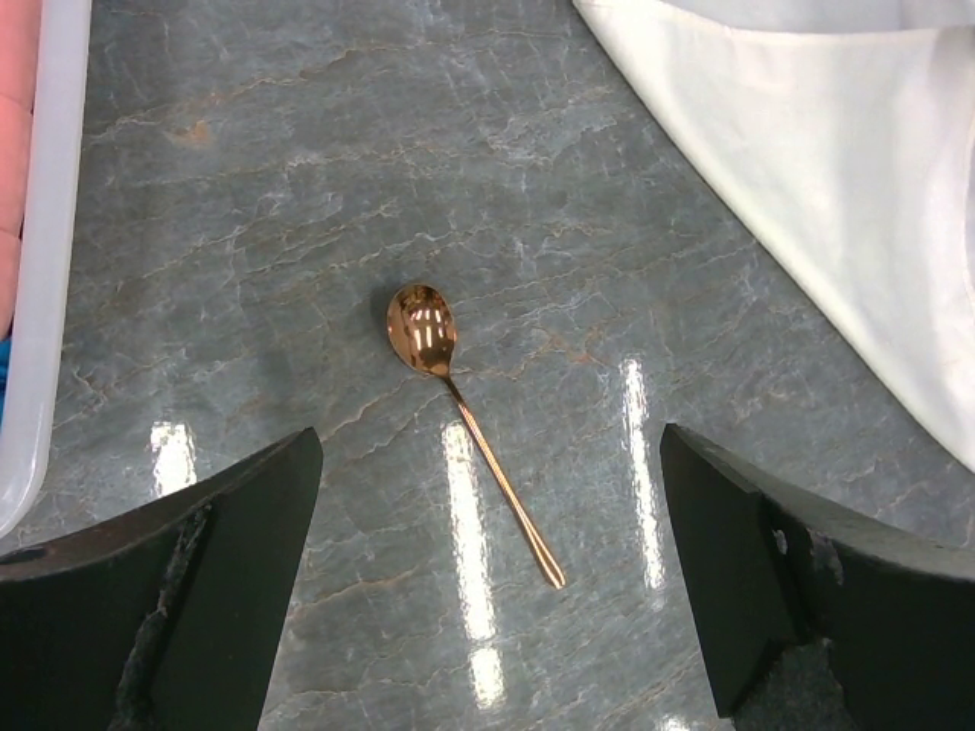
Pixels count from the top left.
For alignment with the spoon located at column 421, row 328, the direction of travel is left.
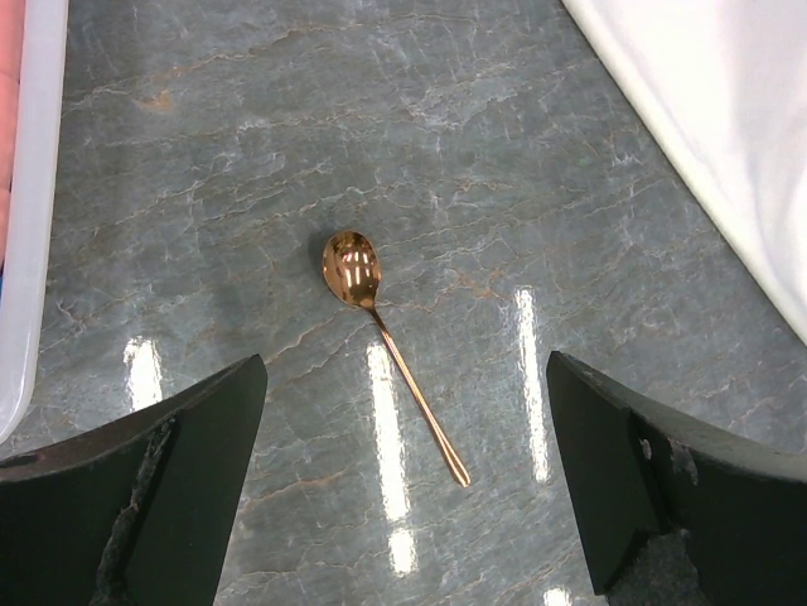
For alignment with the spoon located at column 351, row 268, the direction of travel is left.
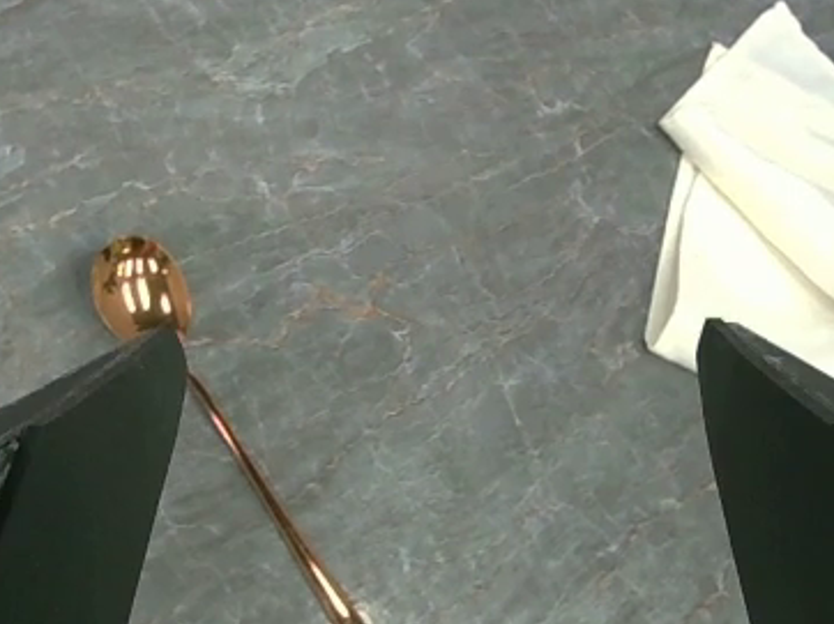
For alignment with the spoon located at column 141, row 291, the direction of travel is left.
